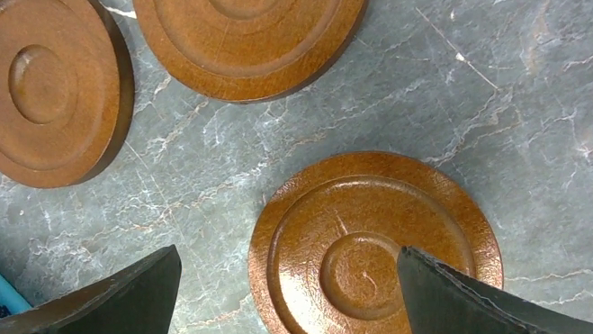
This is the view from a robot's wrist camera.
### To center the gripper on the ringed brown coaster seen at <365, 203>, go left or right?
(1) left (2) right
2

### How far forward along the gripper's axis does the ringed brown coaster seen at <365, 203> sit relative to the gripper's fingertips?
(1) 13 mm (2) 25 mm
2

